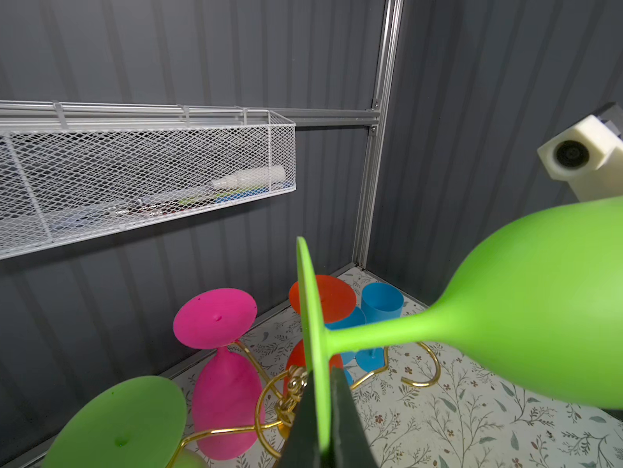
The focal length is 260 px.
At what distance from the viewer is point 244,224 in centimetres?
58.7

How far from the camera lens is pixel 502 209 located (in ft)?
1.91

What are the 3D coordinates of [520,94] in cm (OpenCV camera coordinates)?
(42.5, -26.3, 50.9)

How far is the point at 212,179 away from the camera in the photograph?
0.41 m

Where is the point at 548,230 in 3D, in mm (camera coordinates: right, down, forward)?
(88, -1, 92)

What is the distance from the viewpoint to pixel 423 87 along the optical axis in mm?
646

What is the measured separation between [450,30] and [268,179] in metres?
0.53

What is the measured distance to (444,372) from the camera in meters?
0.56

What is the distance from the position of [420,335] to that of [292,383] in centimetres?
11.8

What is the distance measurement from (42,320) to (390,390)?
0.60 metres

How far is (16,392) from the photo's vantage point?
417 millimetres

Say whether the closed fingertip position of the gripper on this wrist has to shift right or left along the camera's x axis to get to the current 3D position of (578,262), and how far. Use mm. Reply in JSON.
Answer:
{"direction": "right", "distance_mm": 83}

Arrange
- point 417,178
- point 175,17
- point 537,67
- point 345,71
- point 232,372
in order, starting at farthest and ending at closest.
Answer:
point 417,178 → point 345,71 → point 537,67 → point 175,17 → point 232,372

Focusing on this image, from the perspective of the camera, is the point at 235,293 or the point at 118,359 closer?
the point at 235,293

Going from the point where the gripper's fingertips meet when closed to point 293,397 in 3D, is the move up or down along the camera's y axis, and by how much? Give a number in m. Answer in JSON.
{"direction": "down", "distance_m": 0.054}

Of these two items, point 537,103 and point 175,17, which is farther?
point 537,103

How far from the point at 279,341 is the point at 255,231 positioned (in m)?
0.25

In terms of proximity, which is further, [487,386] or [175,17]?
[487,386]

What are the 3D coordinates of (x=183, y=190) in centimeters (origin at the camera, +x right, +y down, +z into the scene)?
(-18.3, -5.8, 39.0)

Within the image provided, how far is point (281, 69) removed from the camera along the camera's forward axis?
51.6 cm

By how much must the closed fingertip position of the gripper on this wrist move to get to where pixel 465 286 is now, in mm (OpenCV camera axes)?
(56, -32, 6)

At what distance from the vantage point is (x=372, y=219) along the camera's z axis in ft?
2.88

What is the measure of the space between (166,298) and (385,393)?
0.47 metres

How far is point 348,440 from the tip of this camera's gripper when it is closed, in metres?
0.03

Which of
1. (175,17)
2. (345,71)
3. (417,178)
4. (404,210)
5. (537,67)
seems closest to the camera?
(175,17)

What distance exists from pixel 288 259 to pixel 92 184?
470 mm

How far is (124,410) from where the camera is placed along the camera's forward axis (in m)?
0.19
